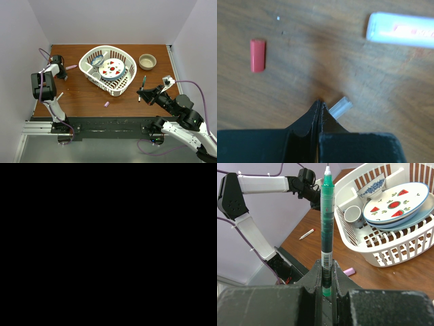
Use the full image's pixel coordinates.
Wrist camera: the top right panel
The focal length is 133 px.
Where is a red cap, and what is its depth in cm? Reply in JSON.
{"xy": [257, 55], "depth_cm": 12.5}
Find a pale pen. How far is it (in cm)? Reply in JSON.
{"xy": [401, 29], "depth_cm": 10.9}
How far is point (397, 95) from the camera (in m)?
0.15
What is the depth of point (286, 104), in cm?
15.3
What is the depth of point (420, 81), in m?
0.14
